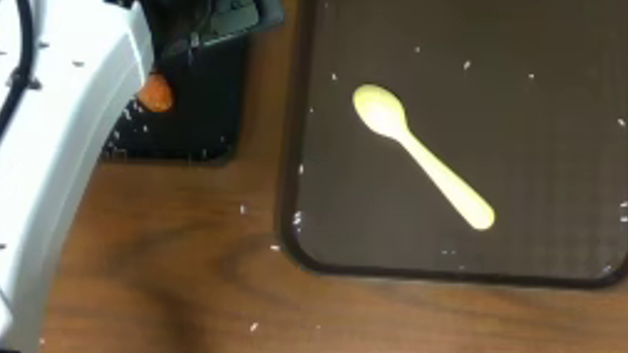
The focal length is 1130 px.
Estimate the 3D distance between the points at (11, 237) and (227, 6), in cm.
30.1
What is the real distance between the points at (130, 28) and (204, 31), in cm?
20.2
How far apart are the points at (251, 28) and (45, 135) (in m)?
0.261
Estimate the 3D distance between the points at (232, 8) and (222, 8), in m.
0.006
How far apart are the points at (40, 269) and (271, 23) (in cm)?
30.5
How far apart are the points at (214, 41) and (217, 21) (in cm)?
1.3
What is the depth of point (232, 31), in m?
0.726
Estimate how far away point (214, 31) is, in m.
0.726
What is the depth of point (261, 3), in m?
0.748
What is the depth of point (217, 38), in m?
0.726
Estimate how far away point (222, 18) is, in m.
0.726
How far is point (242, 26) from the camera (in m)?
0.727
